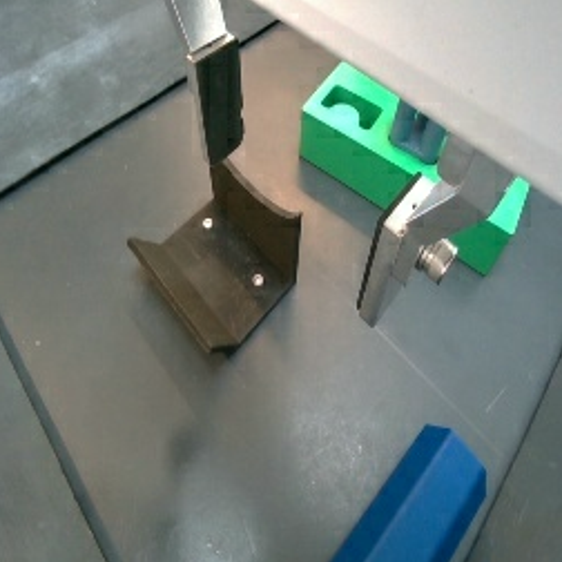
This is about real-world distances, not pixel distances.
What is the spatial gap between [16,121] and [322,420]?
1.352 feet

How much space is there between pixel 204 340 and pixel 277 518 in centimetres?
11.4

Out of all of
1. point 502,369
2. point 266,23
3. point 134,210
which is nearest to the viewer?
point 502,369

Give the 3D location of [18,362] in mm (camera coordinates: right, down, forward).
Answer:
(-232, 54, 301)

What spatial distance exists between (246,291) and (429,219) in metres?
0.242

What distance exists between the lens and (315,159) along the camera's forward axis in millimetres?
411

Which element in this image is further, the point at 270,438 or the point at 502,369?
the point at 502,369

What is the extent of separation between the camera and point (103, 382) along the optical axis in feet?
0.969

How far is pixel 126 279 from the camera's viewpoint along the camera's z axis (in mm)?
341

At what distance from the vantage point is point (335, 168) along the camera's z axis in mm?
401

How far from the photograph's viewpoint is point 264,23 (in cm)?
54.6

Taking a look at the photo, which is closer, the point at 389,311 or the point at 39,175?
the point at 389,311

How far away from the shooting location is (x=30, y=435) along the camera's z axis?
0.846ft

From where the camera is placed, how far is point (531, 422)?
290 millimetres

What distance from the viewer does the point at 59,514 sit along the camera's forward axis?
0.234 metres

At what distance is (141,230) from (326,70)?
12.59 inches

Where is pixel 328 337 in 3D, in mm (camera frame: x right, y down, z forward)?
(44, 39, 320)

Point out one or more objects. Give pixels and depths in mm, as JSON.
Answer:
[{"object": "fixture", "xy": [219, 275], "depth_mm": 337}, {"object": "green board", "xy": [353, 141], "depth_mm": 368}]
